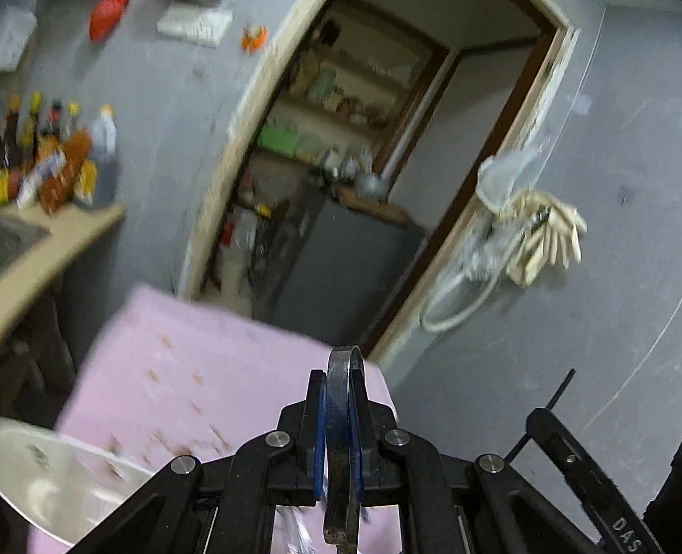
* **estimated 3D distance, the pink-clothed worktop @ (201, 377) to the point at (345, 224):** 90 cm.
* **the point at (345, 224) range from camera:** 118 cm.
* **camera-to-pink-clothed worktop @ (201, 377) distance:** 37 cm.
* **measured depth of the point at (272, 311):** 135 cm.
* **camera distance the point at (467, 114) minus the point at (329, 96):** -41 cm.
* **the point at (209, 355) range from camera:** 41 cm.
